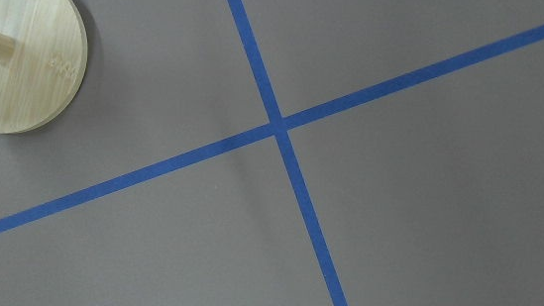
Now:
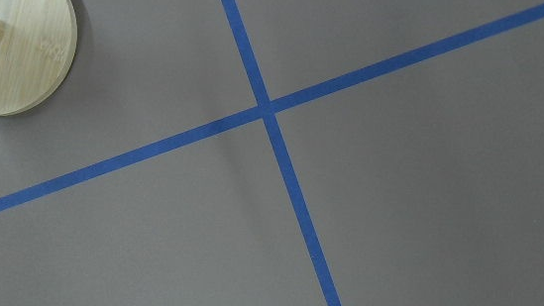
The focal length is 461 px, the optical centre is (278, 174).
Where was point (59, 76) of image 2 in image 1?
[70, 94]
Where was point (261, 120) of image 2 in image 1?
[273, 137]
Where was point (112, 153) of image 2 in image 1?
[123, 170]
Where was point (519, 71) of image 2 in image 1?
[537, 87]
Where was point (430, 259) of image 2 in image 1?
[445, 278]
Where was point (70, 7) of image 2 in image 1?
[81, 23]
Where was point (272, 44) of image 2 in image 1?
[284, 60]
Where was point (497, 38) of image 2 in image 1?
[515, 53]
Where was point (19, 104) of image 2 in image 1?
[30, 122]
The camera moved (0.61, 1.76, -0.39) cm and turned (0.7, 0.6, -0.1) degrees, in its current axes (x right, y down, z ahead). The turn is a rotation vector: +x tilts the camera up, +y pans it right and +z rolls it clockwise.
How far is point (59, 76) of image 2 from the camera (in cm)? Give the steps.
Match in image 1: (70, 94)
Lens distortion: small
Without the rotation = (70, 94) rotated by (-0.7, -0.6, 0.1) degrees = (65, 99)
Parallax in y = 99 − 76 = 23 px
Pixels from centre = 99 − 174 = -75 px
Depth = (focal length × move down − pixels from centre × move ahead) ÷ parallax = (461 × 1.76 − (-75) × (-0.39)) ÷ 23 = (811.36 − 29.25) ÷ 23 = 782.11 ÷ 23 = 34.0 cm
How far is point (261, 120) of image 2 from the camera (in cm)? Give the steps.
Match in image 1: (273, 137)
Lens distortion: small
Without the rotation = (273, 137) rotated by (-0.7, -0.6, 0.1) degrees = (268, 143)
Parallax in y = 143 − 120 = 23 px
Pixels from centre = 143 − 174 = -31 px
Depth = (focal length × move down − pixels from centre × move ahead) ÷ parallax = (461 × 1.76 − (-31) × (-0.39)) ÷ 23 = (811.36 − 12.09) ÷ 23 = 799.27 ÷ 23 = 34.8 cm
